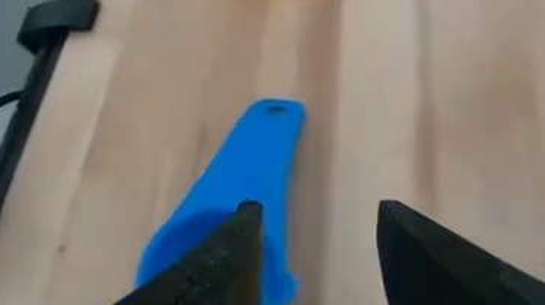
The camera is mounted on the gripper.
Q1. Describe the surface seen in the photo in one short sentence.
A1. It is a light-coloured wooden surface.

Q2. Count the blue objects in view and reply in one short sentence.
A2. There is one blue object.

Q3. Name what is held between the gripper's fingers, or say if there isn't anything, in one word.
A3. Nothing

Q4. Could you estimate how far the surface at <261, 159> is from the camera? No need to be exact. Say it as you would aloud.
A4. twenty-two centimetres

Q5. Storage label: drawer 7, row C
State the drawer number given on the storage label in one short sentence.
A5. The drawer number is 7.

